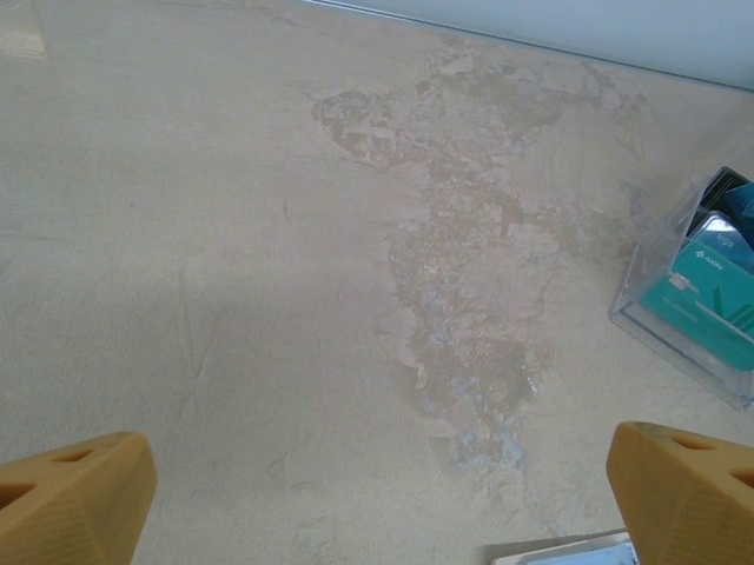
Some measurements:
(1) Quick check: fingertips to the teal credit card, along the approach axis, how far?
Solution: Roughly 20.2 cm ahead of the tips.
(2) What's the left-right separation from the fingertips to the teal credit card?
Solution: Around 22.1 cm to the right.
